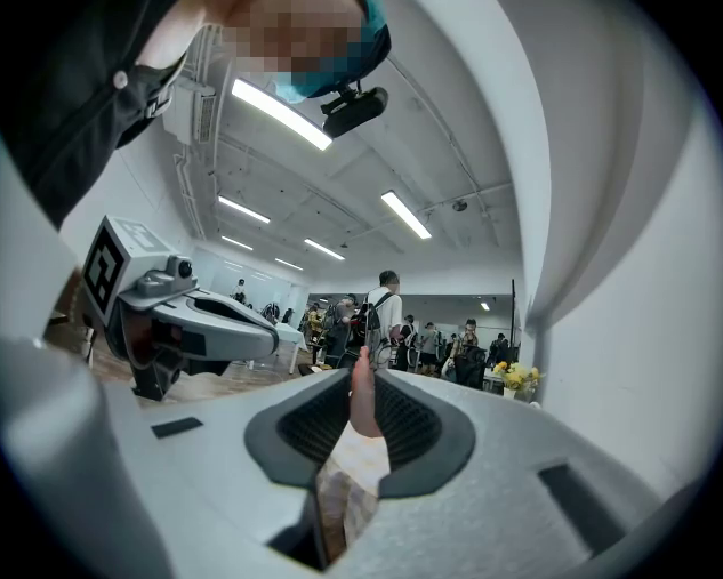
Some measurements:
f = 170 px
The depth at pixel (399,166) is 2.0 metres.
The camera sees pixel (210,232) at a depth of 5.2 metres.
Pixel (279,176) lies at a distance from pixel (492,284) of about 4.8 metres.
The vector from pixel (299,336) to pixel (372,302) has a length of 1.9 metres.
